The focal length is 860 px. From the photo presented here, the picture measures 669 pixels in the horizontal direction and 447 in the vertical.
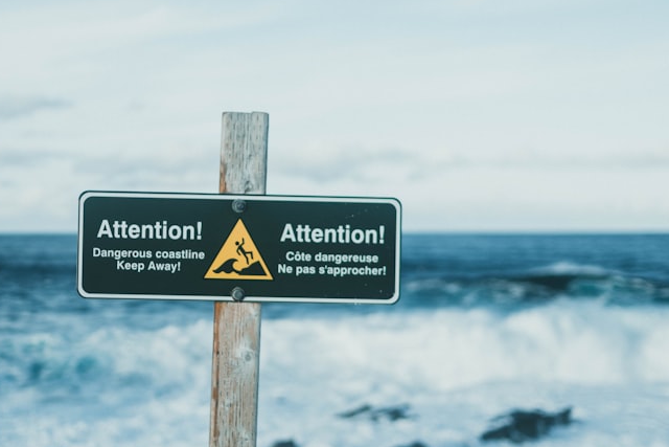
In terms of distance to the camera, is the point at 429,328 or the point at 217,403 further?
the point at 429,328

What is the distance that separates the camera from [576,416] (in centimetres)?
1118

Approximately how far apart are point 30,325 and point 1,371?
23.2ft

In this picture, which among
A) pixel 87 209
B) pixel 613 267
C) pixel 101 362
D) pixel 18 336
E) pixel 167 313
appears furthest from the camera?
pixel 613 267

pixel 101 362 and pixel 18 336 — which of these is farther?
pixel 18 336

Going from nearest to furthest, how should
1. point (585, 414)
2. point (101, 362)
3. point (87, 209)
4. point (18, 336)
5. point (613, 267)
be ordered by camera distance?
1. point (87, 209)
2. point (585, 414)
3. point (101, 362)
4. point (18, 336)
5. point (613, 267)

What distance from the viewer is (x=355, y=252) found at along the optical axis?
2899mm

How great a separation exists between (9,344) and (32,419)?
5.72 metres

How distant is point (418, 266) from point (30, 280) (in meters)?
21.2

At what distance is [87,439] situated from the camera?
384 inches

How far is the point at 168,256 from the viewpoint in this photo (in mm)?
2854

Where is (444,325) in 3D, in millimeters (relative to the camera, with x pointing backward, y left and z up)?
(-19568, -2450, -2275)

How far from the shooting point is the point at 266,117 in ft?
9.43

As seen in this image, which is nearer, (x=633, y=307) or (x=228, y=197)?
(x=228, y=197)

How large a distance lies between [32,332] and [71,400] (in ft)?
23.2

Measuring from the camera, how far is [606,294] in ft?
87.2

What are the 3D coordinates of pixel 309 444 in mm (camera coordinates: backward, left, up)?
(-9611, 278, -2461)

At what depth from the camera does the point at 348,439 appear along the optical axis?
9.92 m

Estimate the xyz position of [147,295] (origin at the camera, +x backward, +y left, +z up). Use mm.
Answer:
(-2865, 628, -243)

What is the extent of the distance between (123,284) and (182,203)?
0.34 m

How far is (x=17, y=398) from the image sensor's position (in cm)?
1200

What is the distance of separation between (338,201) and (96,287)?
0.87 meters

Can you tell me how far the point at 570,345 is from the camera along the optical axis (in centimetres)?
1779
